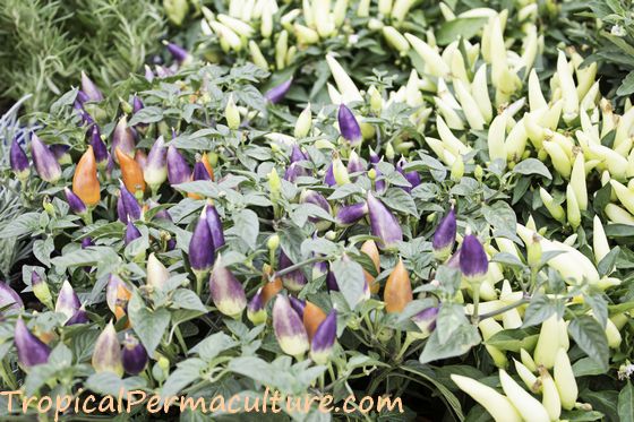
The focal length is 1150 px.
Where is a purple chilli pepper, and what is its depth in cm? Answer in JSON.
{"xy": [202, 248], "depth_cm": 54.8}
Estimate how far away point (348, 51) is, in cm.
83.9
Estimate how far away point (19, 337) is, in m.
0.52
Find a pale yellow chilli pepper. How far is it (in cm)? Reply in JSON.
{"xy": [565, 380], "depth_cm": 55.6}
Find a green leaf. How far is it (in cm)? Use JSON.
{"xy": [147, 323], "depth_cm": 52.2}
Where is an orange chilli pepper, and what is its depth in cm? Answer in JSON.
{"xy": [87, 179], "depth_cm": 64.5}
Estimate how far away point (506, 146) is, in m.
0.68
